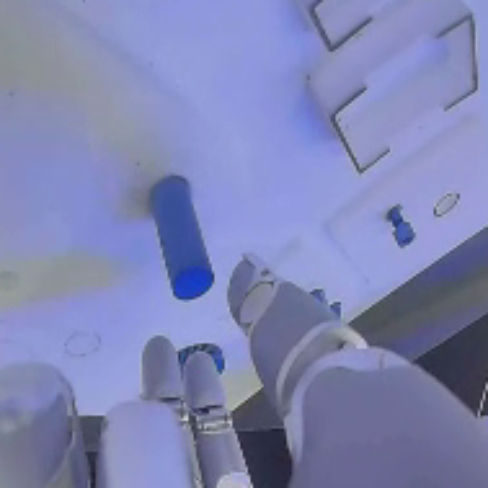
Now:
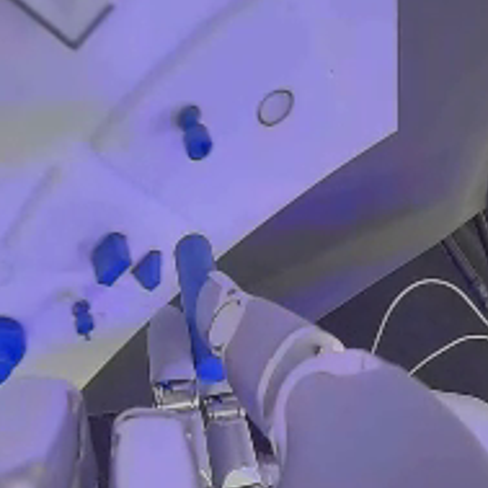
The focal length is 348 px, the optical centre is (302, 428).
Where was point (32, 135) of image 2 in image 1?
[292, 216]
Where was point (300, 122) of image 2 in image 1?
[458, 211]
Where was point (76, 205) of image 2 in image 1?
[300, 267]
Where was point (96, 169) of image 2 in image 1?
[323, 243]
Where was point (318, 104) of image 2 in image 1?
[470, 198]
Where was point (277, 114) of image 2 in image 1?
[446, 208]
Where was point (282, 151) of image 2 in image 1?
[440, 231]
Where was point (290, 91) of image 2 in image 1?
[458, 193]
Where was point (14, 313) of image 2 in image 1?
[220, 344]
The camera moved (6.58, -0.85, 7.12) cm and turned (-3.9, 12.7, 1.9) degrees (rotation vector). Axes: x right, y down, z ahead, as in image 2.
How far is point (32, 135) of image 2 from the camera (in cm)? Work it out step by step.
In image 1: (292, 216)
Lens distortion: too large to triangulate
Depth ≈ 10.1 cm
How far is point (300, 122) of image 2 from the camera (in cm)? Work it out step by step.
In image 1: (458, 211)
Lens distortion: too large to triangulate
Depth ≈ 18.5 cm
